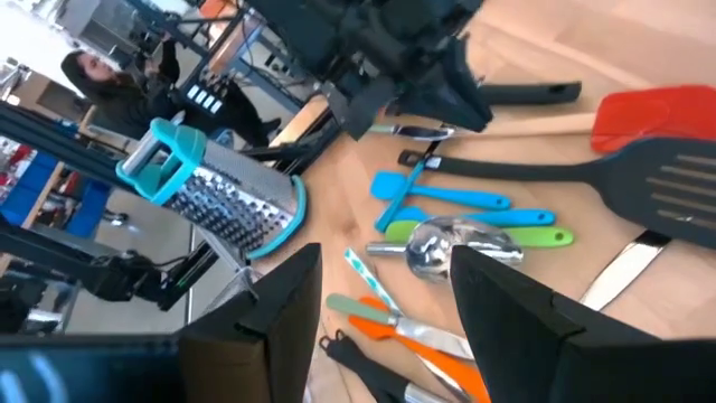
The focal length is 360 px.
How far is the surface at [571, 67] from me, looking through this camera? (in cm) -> 38.8cm
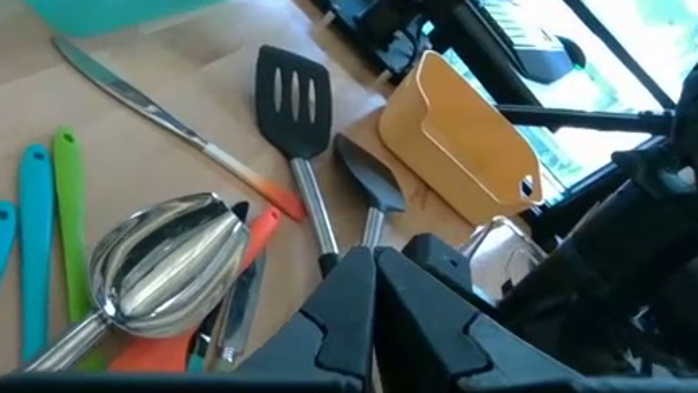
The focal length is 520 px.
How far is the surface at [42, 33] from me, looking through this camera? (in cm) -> 35.5cm
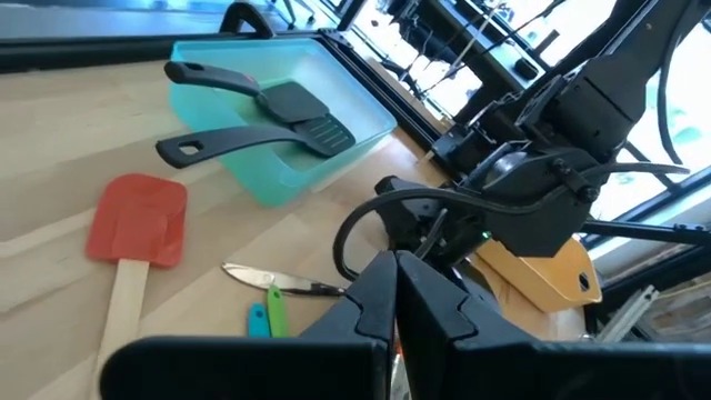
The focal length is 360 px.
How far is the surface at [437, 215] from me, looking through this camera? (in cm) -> 32.5cm
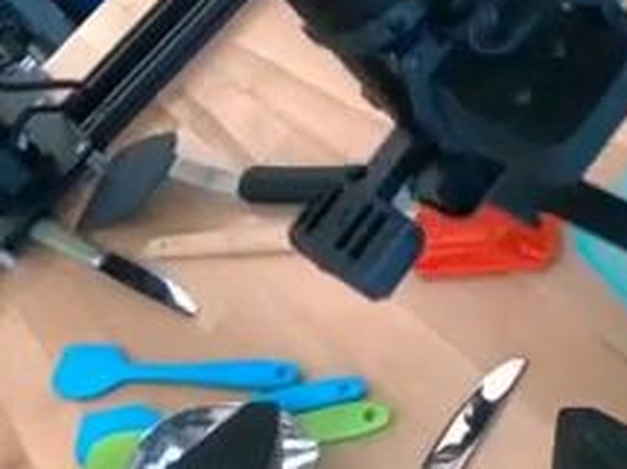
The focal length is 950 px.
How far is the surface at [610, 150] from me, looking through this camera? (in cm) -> 50.6cm
